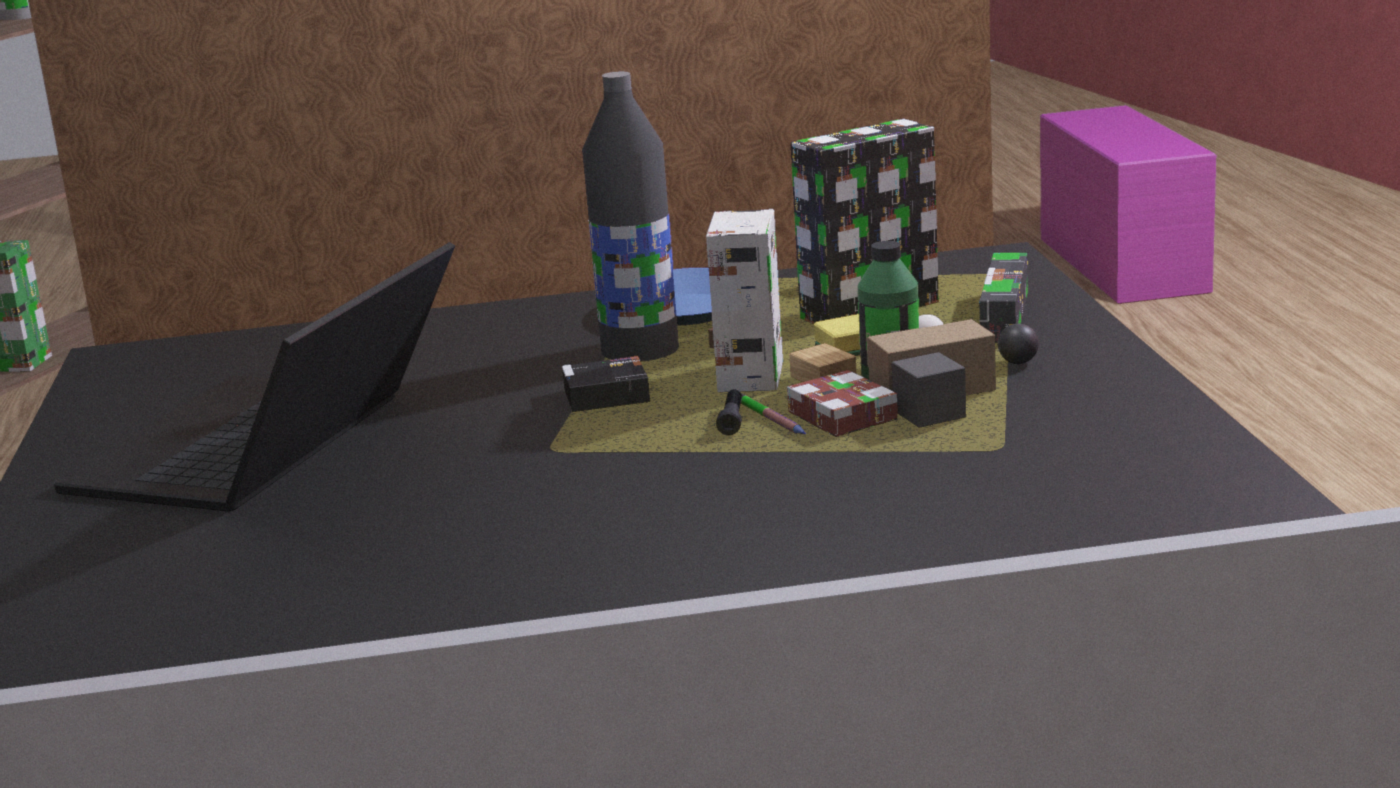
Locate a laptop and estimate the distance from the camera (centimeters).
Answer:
(293, 410), 175.8 centimeters

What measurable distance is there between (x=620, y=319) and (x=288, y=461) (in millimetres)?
417

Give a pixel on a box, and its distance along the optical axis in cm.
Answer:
(862, 210), 209.8 cm

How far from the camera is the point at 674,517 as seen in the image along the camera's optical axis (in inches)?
65.82

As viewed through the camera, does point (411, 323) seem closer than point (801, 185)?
Yes

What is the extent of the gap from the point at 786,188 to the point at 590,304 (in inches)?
15.31

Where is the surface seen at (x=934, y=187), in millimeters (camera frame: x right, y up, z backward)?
(268, 236, -2140)

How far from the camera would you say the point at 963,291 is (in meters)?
2.22

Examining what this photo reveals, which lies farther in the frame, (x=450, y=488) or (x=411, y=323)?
(x=411, y=323)

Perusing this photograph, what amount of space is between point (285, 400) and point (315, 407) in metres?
0.09

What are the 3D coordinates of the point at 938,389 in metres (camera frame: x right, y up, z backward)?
(0.232, 0.004, -1.822)

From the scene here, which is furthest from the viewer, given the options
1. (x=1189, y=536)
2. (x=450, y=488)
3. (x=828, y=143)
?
(x=828, y=143)

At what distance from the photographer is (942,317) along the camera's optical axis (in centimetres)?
213.8

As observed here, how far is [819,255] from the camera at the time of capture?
2.10 meters

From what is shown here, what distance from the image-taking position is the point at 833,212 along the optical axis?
2078 millimetres

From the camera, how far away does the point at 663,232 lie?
2.04 meters

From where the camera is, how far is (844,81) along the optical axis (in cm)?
248.8

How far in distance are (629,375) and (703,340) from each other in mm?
195

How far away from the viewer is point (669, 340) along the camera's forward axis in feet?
6.82
